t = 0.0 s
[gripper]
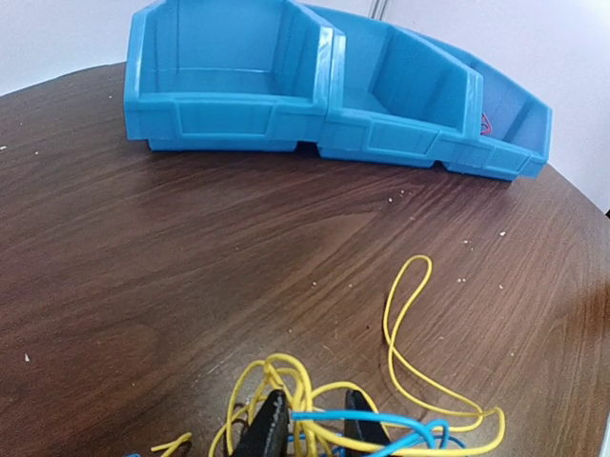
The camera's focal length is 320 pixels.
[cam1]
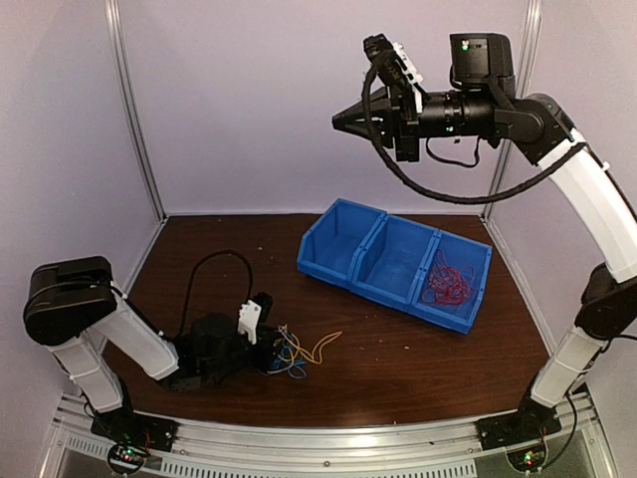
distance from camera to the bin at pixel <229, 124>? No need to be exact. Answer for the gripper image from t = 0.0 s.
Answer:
226 mm.
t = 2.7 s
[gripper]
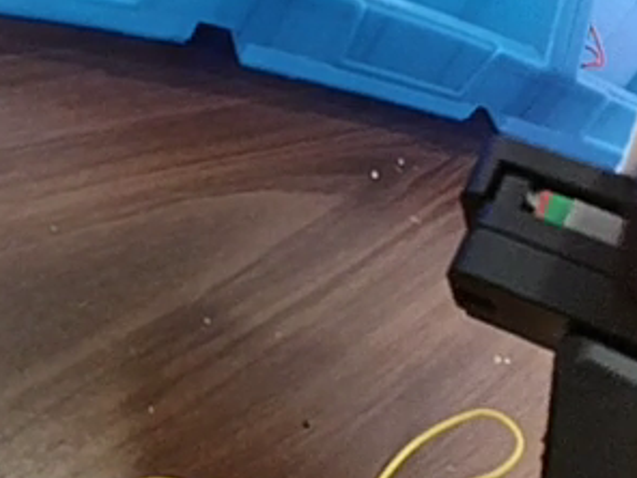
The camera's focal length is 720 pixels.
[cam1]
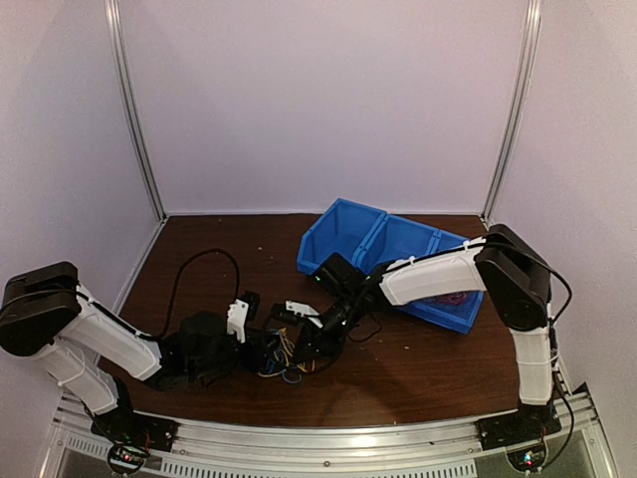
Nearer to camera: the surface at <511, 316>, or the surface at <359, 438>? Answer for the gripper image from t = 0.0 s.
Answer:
The surface at <359, 438>.
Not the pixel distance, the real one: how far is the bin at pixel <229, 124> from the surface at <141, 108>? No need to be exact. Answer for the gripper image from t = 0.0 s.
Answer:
68 mm.
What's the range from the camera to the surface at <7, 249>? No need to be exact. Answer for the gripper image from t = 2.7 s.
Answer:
189 mm.
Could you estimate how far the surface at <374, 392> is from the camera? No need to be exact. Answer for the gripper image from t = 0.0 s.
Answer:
151 mm.
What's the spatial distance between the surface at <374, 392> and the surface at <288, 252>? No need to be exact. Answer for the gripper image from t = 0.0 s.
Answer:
100 mm.
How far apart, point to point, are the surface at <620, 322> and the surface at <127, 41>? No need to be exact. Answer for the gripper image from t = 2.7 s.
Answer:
236 mm.
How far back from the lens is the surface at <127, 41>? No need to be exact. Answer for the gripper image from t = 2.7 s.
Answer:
281 mm.
